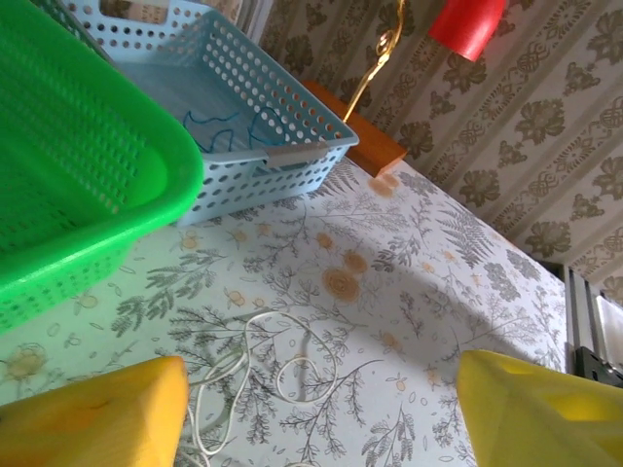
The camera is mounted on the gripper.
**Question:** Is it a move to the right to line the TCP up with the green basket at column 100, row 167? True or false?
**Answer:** False

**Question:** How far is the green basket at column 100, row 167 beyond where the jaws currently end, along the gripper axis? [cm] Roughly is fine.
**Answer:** 20

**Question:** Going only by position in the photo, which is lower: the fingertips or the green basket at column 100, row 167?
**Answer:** The fingertips

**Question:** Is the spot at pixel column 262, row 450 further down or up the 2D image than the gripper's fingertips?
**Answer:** Down

